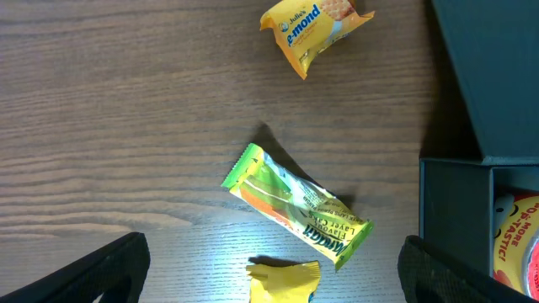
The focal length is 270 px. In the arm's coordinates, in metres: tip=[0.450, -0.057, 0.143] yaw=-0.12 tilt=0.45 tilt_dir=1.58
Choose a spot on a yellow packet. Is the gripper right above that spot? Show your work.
Yellow packet: pixel (281, 284)
Where the gripper would land: (280, 192)
Gap right in the image ≈ 0.003 m
Gap up in the image ≈ -0.079 m
Image right, in the arm's axes = (cos(yaw), sin(yaw)) = (cos(-0.12), sin(-0.12)) = (0.993, -0.120)
Image up, in the arm's axes = (-sin(yaw), cos(yaw)) = (0.120, 0.993)
Move = gap right × image right + gap up × image up = 0.003 × (0.993, -0.120) + (-0.079) × (0.120, 0.993) = (-0.007, -0.079) m
Target = tip + move = (0.450, -0.057) + (-0.007, -0.079) = (0.443, -0.136) m
Distance to move = √((-0.007)² + (-0.079)²) = 0.079 m
Lined up (within 0.02 m)? 0.079 ≥ 0.02, so no
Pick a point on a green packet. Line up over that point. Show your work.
Green packet: pixel (290, 200)
Where the gripper would land: (280, 192)
Gap right in the image ≈ 0.009 m
Gap up in the image ≈ -0.008 m
Image right, in the arm's axes = (cos(yaw), sin(yaw)) = (cos(-0.12), sin(-0.12)) = (0.993, -0.120)
Image up, in the arm's axes = (-sin(yaw), cos(yaw)) = (0.120, 0.993)
Move = gap right × image right + gap up × image up = 0.009 × (0.993, -0.120) + (-0.008) × (0.120, 0.993) = (0.008, -0.009) m
Target = tip + move = (0.450, -0.057) + (0.008, -0.009) = (0.458, -0.066) m
Distance to move = √(0.008² + (-0.009)²) = 0.012 m
Lined up already (within 0.02 m)? 0.012 < 0.02, so yes
